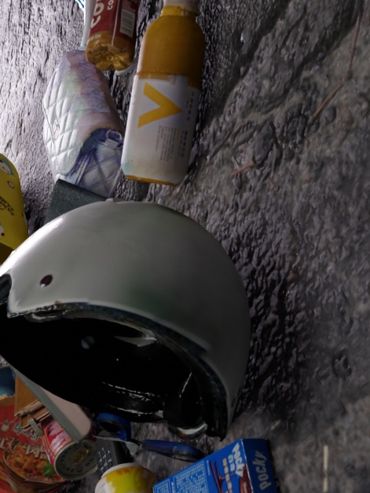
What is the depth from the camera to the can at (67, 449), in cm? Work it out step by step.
Opposite edges: (40, 422), (95, 470)
Physical size across the view ~ 8.7 cm
Size in pixels = sqrt((95 - 40)**2 + (470 - 422)**2) = 73 px
Focal length ~ 720 px
Distance = focal length * physical size / size in pixels = 720 * 8.7 / 73 = 85.8 cm
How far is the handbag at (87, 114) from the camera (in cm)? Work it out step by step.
Opposite edges: (82, 49), (82, 188)
Physical size across the view ~ 17.9 cm
Size in pixels = 188 - 49 = 139 px
Distance = focal length * physical size / size in pixels = 720 * 17.9 / 139 = 92.7 cm
